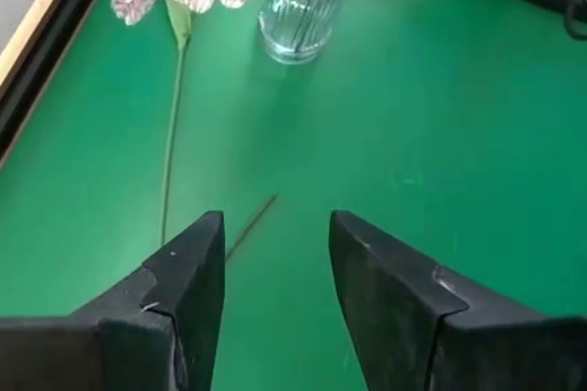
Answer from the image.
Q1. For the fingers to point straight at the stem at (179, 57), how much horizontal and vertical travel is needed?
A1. left: 6.2 cm / up: 1.2 cm

